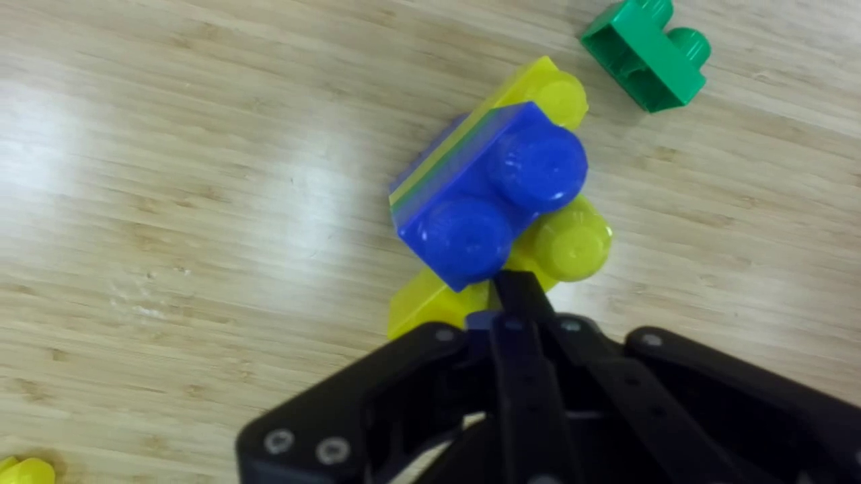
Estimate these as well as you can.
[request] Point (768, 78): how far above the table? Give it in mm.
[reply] 0 millimeters
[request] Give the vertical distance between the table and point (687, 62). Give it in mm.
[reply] 34 millimeters
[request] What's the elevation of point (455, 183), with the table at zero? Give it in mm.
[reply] 128 millimeters
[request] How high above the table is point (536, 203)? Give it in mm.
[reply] 139 millimeters
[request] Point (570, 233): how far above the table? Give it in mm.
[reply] 129 millimeters
